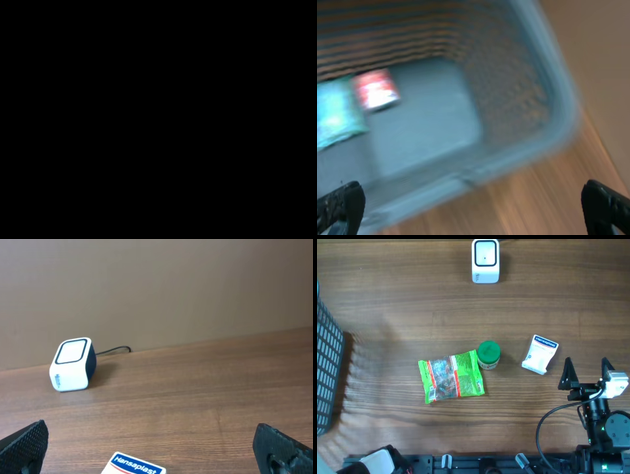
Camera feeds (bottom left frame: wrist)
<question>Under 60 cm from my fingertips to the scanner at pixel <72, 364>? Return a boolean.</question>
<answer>True</answer>
